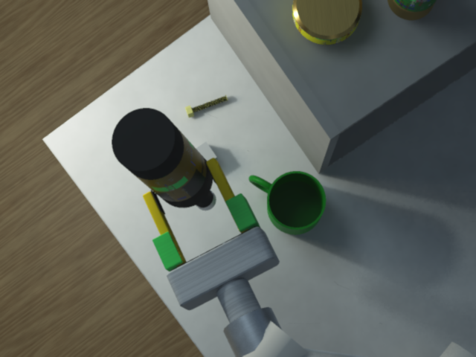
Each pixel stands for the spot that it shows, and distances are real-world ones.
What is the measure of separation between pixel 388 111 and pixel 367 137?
2.02 inches

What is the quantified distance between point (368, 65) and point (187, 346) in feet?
3.743

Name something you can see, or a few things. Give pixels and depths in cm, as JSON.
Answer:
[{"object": "bottle", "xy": [163, 159], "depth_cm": 130.6}, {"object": "bolt", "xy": [204, 105], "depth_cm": 175.3}]

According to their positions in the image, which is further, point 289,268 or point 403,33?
point 289,268

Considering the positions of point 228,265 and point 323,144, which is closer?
point 228,265

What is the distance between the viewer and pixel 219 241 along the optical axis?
1737 millimetres

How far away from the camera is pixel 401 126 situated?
1.752 m

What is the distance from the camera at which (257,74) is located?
1681mm

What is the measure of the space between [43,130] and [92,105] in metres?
0.744

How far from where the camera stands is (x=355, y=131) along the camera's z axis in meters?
1.737

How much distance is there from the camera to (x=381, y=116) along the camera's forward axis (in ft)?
5.706

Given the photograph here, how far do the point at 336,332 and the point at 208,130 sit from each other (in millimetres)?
363

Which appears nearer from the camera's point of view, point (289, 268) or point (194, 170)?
point (194, 170)

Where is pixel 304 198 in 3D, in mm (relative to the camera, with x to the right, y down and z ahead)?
(101, 31, 1737)

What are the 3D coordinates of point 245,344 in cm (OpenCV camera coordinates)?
(0.8, 19.7, 135.5)

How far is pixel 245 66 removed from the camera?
1.761 metres

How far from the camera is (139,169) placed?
1.309m

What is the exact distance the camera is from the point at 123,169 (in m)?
1.754
